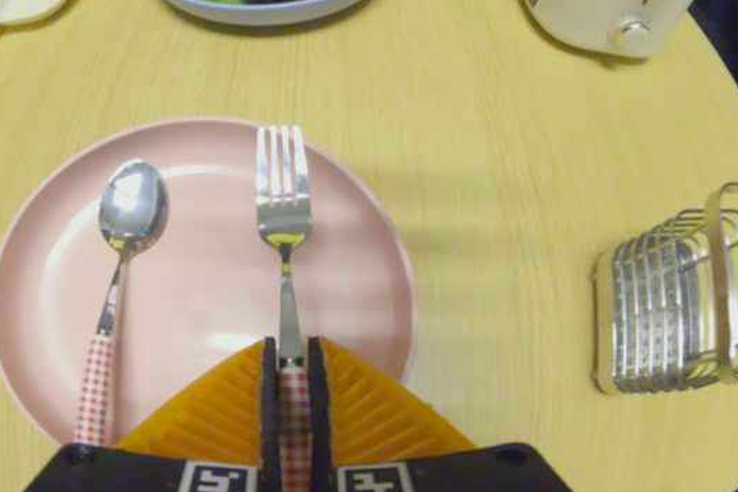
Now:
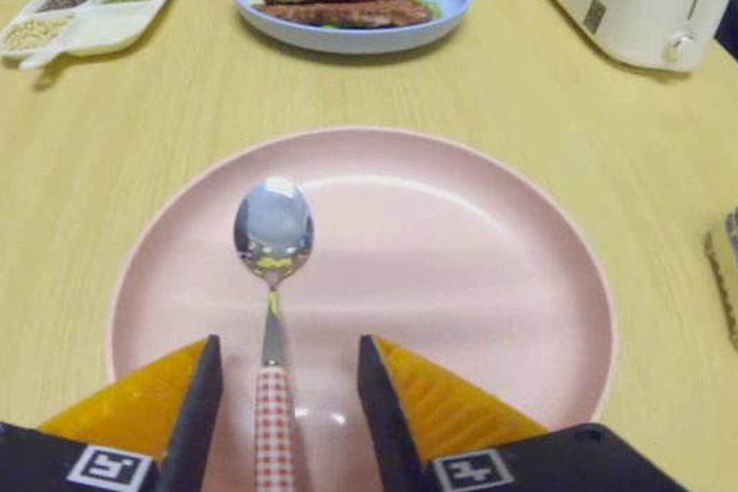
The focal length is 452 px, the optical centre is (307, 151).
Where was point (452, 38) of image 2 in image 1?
[364, 6]
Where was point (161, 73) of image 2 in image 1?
[74, 44]
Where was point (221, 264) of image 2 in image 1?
[90, 241]
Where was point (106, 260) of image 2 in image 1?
[8, 230]
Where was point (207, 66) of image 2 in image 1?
[115, 37]
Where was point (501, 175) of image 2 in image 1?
[347, 175]
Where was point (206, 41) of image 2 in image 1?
[120, 9]
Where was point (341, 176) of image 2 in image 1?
[200, 165]
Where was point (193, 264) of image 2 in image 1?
[64, 240]
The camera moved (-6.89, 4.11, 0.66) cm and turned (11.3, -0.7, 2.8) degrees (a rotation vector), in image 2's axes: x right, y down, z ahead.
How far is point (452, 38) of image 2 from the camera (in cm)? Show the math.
Match in image 1: (364, 6)
Lens distortion: too large to triangulate
Depth ≈ 33.9 cm
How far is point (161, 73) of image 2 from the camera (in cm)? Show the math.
Match in image 1: (74, 44)
Lens distortion: too large to triangulate
Depth ≈ 30.0 cm
